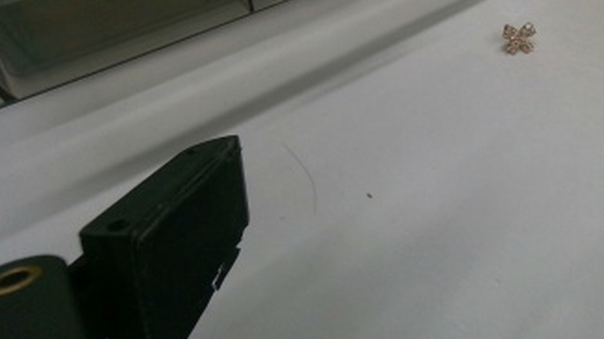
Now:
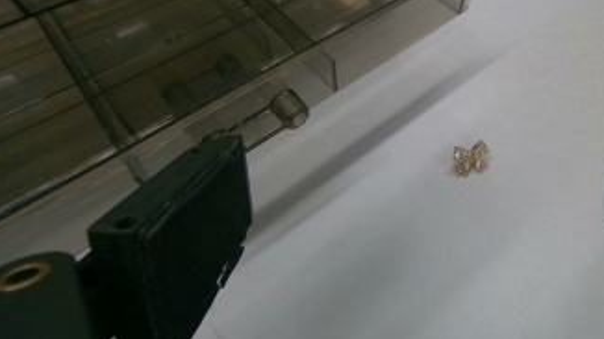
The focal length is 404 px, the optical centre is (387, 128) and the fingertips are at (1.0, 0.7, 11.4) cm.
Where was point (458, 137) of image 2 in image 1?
[508, 21]
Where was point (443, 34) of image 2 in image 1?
out of view
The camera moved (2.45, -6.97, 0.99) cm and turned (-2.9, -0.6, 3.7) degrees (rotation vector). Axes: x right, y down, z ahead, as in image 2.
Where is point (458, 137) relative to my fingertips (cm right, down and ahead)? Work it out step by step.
Same point in image 1: (508, 21)
Lens distortion: small
Without the rotation = (508, 21) rotated by (2.9, 0.6, -3.7) degrees = (507, -9)
Parallax in y = -9 - 137 = -146 px
Pixels from centre = -9 - 128 = -137 px
Depth = (focal length * move down - pixels from centre * move ahead) / parallax = (404 * (-6.97) - (-137) * 0.99) / (-146) = (-2815.88 - (-135.63)) / (-146) = -2680.25 / (-146) = 18.4 cm
Right of the camera = (x - centre x) * depth / focal length = (458 - 387) * 18.4 / 404 = 3.2 cm
Down from the camera = (y - centre y) * depth / focal length = (137 - 128) * 18.4 / 404 = 0.4 cm
Offset = (right, down, depth) - fingertips = (3.2, 0.4, 18.4) - (1.0, 0.7, 11.4) = (2.2, -0.3, 7.0) cm
Would the fingertips close on that exact spot? no
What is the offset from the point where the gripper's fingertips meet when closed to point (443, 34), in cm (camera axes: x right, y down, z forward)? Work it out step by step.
Same point in image 1: out of view, so can't triangulate
Depth: about 22.9 cm
Right of the camera = (x - centre x) * depth / focal length = (443 - 387) * 22.9 / 404 = 3.2 cm
Down from the camera = (y - centre y) * depth / focal length = (34 - 128) * 22.9 / 404 = -5.3 cm
Offset = (right, down, depth) - fingertips = (3.2, -5.3, 22.9) - (1.0, 0.7, 11.4) = (2.2, -6.0, 11.5) cm
Would the fingertips close on that exact spot? no
